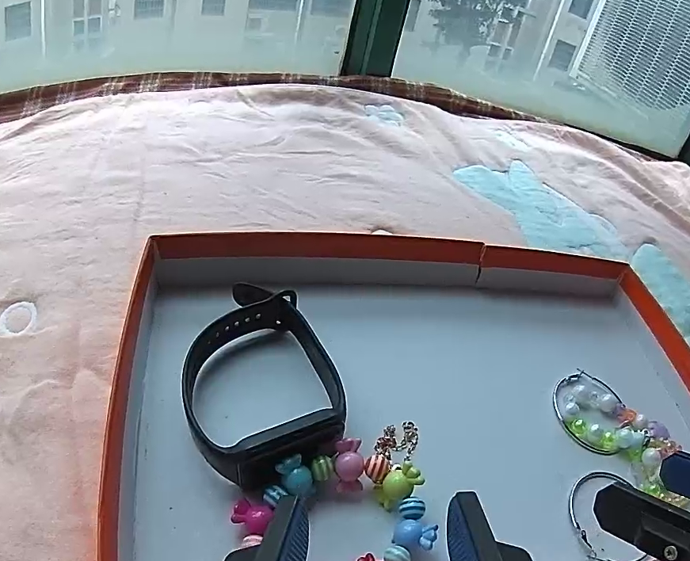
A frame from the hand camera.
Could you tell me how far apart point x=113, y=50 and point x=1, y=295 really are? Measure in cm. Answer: 36.1
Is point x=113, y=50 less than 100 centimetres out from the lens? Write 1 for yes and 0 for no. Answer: 1
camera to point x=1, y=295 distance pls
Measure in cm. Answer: 22.7
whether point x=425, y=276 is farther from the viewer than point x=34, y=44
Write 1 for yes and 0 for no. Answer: 0
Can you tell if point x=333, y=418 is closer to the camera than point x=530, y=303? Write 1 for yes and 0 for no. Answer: 1
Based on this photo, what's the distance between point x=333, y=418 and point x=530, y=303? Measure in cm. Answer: 16.7
